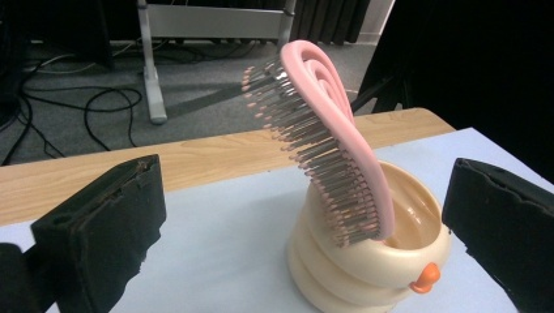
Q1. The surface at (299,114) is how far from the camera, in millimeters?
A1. 103 millimeters from the camera.

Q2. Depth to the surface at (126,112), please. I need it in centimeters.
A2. About 132.7 centimeters.

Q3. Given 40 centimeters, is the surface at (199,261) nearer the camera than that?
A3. yes

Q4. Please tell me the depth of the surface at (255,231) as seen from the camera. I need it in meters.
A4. Approximately 0.271 meters.

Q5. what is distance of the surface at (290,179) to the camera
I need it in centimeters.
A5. Somewhere near 33.1 centimeters.

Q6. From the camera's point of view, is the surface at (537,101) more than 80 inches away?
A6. no

